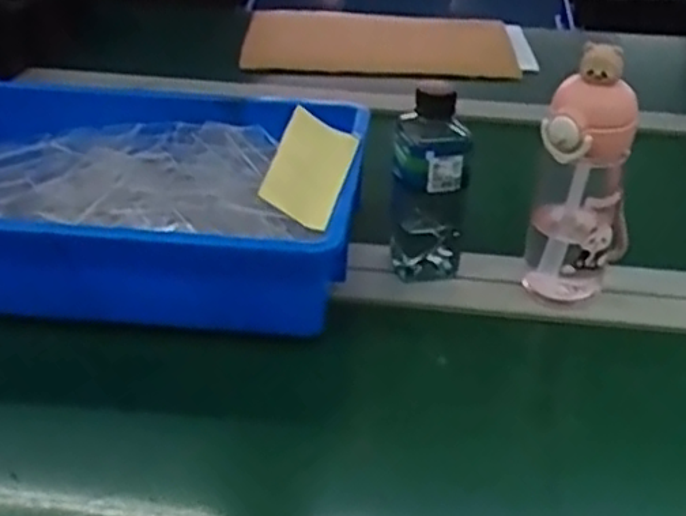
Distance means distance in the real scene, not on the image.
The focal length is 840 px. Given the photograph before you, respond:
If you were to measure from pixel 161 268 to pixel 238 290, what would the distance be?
6.6 cm

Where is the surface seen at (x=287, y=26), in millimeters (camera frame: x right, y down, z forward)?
(-78, -330, 1202)

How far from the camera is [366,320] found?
0.69m

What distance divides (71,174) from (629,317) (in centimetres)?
53.0

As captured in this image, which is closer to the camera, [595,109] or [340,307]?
[595,109]

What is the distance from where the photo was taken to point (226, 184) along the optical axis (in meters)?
0.76

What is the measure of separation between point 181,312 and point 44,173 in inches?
7.95

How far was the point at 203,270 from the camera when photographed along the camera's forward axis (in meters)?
0.68

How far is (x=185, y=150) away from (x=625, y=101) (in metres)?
0.40

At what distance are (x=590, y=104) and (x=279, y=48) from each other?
2.239ft

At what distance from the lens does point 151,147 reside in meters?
0.84

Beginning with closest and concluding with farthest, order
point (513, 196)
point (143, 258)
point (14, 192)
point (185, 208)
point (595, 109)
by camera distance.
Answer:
point (595, 109) < point (143, 258) < point (185, 208) < point (14, 192) < point (513, 196)

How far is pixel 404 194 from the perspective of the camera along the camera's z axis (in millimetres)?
708

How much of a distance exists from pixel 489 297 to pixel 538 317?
1.78 inches

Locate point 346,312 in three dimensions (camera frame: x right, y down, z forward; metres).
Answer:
(0.003, 0.045, 0.697)

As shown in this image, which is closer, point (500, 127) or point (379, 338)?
point (379, 338)

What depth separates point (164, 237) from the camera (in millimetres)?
631

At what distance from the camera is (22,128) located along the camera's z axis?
2.942ft

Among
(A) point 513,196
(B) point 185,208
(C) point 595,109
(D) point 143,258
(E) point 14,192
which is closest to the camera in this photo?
(C) point 595,109

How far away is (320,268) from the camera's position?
65.4 centimetres

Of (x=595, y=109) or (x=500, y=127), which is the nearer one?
(x=595, y=109)

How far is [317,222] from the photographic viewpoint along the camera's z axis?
657 mm

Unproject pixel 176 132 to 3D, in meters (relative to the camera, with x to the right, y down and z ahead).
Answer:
(-0.164, -0.123, 0.833)
